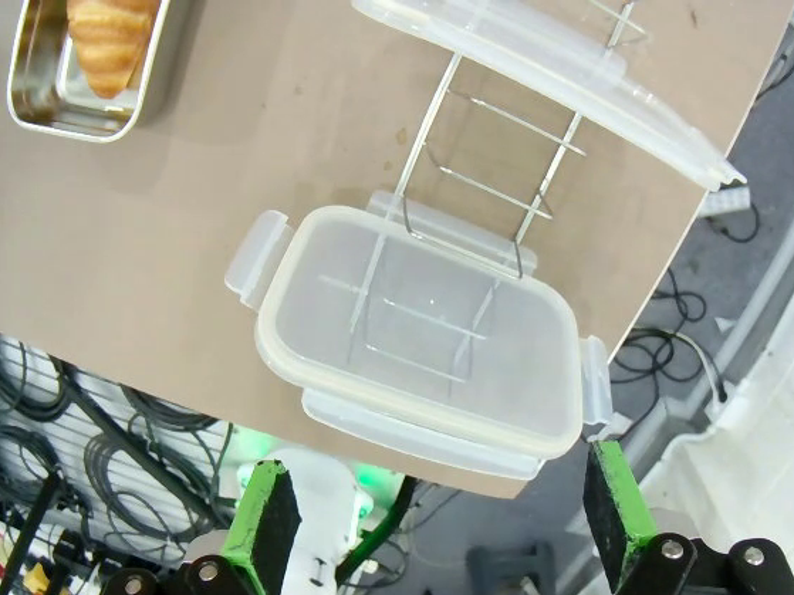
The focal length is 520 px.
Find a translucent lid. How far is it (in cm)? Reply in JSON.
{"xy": [423, 342], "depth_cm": 27.2}
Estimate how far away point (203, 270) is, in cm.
36.7
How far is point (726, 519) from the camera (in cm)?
130.4
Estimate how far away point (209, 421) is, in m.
0.598
